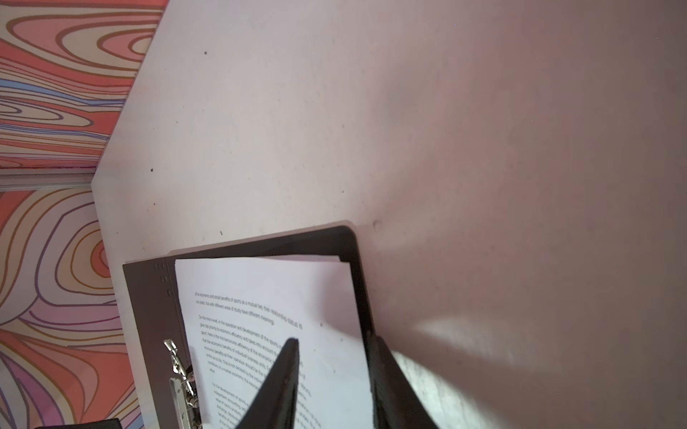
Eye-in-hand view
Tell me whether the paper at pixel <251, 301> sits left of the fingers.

Yes.

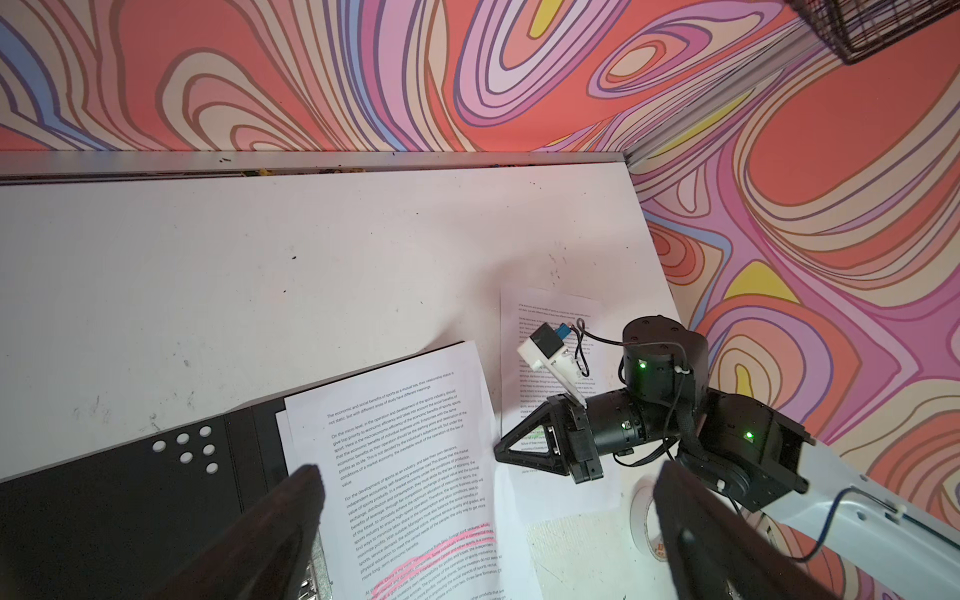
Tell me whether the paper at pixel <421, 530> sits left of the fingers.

Yes.

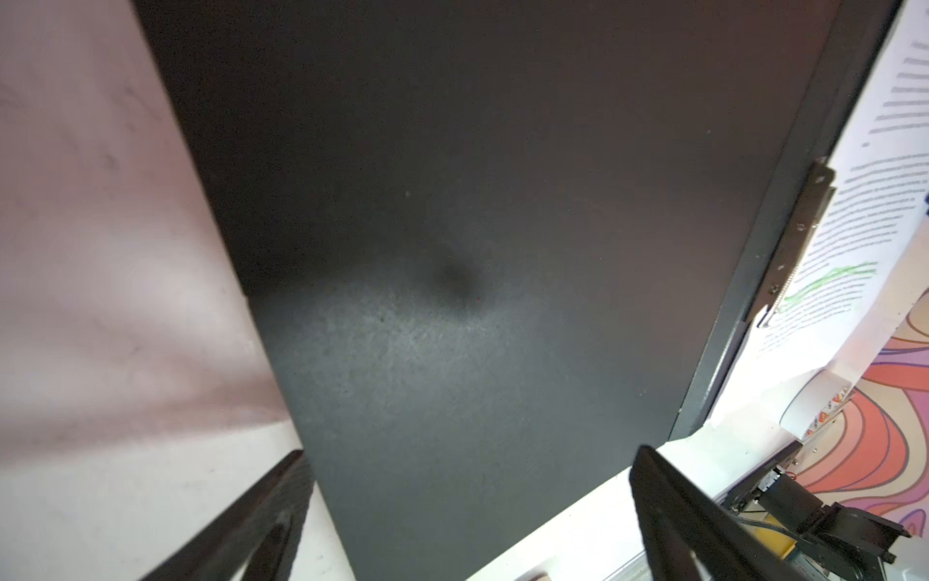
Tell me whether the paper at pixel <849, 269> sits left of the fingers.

No.

